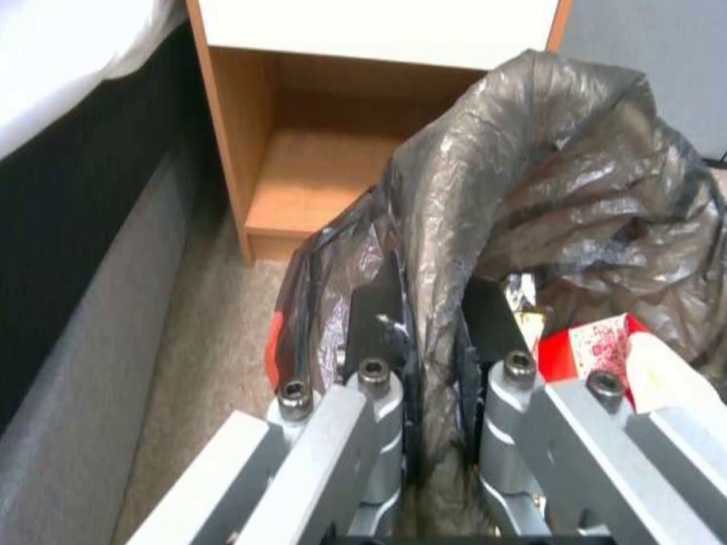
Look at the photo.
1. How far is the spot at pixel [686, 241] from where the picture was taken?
21.3 cm
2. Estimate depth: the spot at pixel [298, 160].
65.7 cm
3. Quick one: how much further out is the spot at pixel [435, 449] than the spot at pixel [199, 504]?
3.5 cm
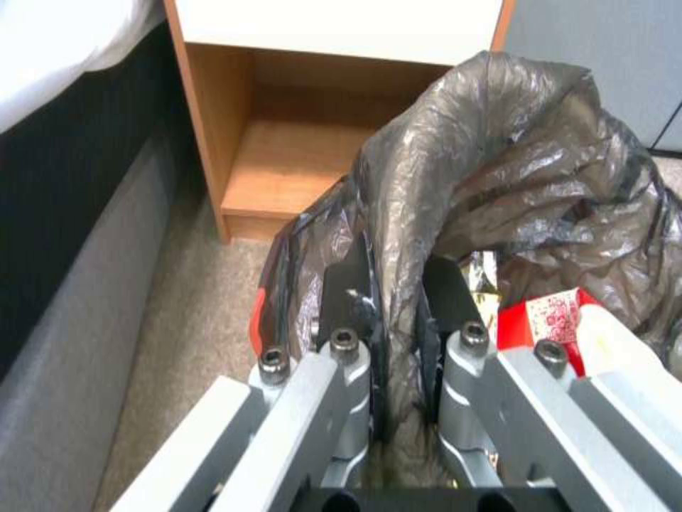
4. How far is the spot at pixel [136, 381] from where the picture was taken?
48.4 cm
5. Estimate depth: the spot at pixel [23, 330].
30.1 cm
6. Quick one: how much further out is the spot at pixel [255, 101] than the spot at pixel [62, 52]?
48.3 cm
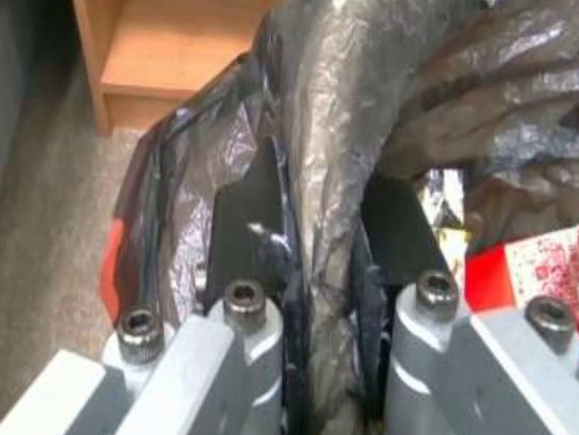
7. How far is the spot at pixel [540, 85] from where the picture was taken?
22.0 cm
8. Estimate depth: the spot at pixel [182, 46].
59.3 cm
